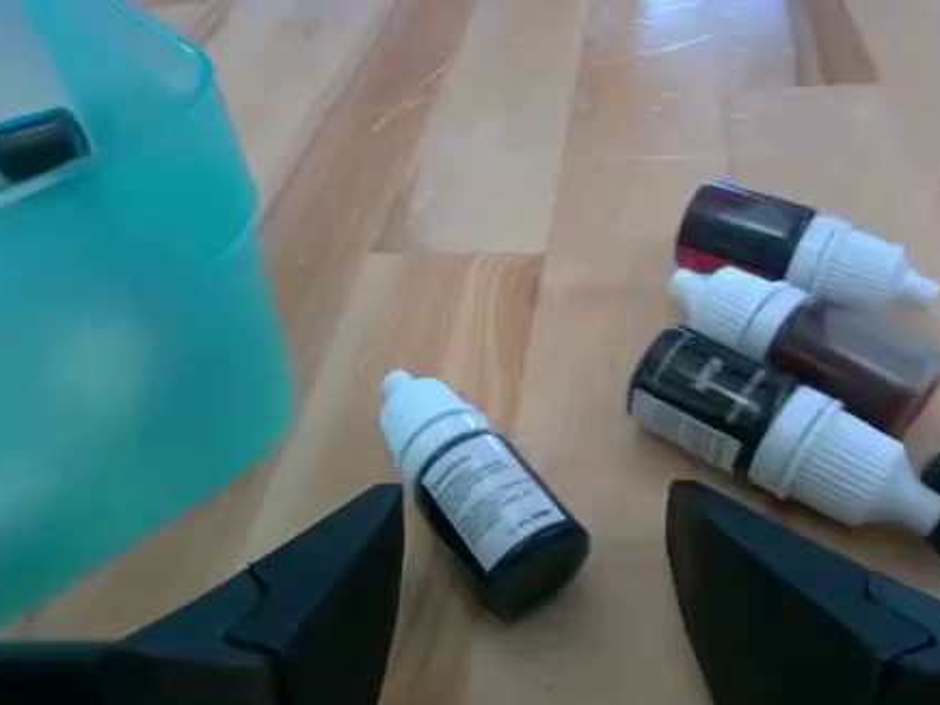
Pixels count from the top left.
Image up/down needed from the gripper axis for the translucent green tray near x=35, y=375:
up
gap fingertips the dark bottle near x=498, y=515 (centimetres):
1.3
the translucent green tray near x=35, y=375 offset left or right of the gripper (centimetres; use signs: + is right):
-7.0
